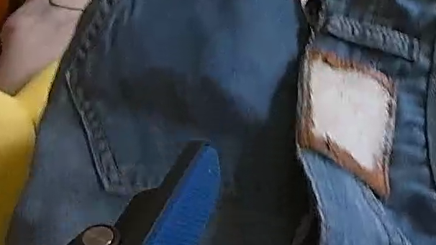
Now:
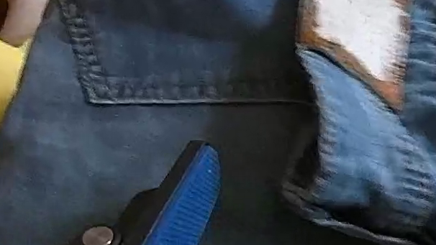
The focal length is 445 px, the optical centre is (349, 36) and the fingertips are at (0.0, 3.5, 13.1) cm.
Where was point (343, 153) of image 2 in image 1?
out of view
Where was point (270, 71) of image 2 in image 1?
[270, 168]
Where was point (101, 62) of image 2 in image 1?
[112, 150]
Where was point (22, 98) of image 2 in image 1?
[37, 181]
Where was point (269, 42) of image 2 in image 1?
[269, 142]
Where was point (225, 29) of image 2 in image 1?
[227, 124]
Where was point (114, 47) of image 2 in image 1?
[123, 136]
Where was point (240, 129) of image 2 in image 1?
[244, 225]
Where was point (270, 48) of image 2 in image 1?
[269, 144]
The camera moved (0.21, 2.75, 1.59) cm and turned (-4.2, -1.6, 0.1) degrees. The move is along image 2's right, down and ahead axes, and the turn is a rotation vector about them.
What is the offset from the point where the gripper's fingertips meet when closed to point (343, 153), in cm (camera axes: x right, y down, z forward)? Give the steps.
Same point in image 1: out of view, so can't triangulate
Depth ~ 12.5 cm
Right of the camera = (x - centre x) * depth / focal length = (343 - 349) * 12.5 / 445 = -0.2 cm
Down from the camera = (y - centre y) * depth / focal length = (153 - 36) * 12.5 / 445 = 3.3 cm
From the fingertips = (right, down, depth) - fingertips = (-0.2, 3.3, 12.5) - (0.0, 3.5, 13.1) = (-0.2, -0.2, -0.6) cm
Between the fingers? yes
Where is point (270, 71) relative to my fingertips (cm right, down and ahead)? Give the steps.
Same point in image 1: (270, 168)
Lens distortion: small
Corrected for the turn = (270, 168) rotated by (4.2, 1.6, -0.1) degrees = (284, 133)
Disparity in y = 133 - 71 = 62 px
Pixels from centre = 133 - 36 = 97 px
Depth = (focal length * move down - pixels from centre * move ahead) / disparity = (445 * 2.75 - 97 * 1.59) / 62 = (1223.75 - 154.23) / 62 = 1069.52 / 62 = 17.3 cm
Right of the camera = (x - centre x) * depth / focal length = (270 - 349) * 17.3 / 445 = -3.1 cm
Down from the camera = (y - centre y) * depth / focal length = (71 - 36) * 17.3 / 445 = 1.4 cm
From the fingertips = (right, down, depth) - fingertips = (-3.1, 1.4, 17.3) - (0.0, 3.5, 13.1) = (-3.1, -2.1, 4.2) cm
Between the fingers? no
